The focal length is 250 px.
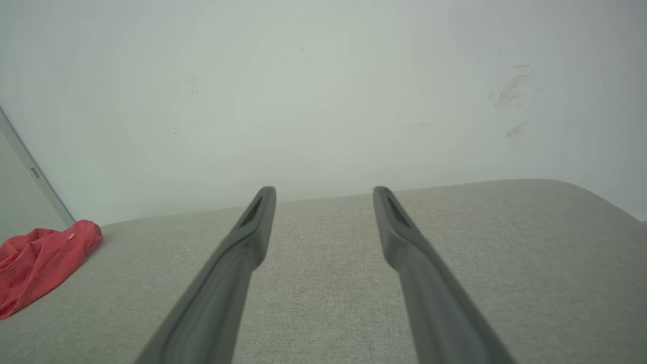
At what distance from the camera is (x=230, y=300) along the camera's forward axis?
0.217 ft

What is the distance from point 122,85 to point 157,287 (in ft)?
1.992

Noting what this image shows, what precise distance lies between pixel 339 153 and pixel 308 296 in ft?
1.402

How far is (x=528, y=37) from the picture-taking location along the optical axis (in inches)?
19.08

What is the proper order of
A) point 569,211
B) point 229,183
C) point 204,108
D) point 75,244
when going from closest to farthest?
point 569,211 < point 75,244 < point 204,108 < point 229,183

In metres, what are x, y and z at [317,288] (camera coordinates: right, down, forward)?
(-0.007, 0.126, 0.282)

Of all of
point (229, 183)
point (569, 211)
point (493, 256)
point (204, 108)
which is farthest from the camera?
point (229, 183)

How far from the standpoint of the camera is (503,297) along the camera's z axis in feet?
0.763

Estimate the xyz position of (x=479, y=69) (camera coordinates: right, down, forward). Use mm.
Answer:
(338, -237, 523)

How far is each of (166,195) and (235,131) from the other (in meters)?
0.352

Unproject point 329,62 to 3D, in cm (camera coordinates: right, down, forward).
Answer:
(1.6, -26.7, 56.0)

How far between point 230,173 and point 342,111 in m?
0.372

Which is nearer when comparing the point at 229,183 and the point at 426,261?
the point at 426,261

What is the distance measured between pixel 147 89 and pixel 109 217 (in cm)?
54.1

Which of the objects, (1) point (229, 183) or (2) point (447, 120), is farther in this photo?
(1) point (229, 183)

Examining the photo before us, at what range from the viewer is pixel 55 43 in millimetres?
629

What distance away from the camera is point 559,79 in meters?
0.507

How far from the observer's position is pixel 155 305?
0.307m

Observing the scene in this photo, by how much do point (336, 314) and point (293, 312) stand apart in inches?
1.80

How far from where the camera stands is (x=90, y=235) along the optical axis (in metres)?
0.482

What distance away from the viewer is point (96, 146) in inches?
29.54

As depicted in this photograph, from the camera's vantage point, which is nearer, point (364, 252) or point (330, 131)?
point (364, 252)

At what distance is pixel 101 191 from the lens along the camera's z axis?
828 mm
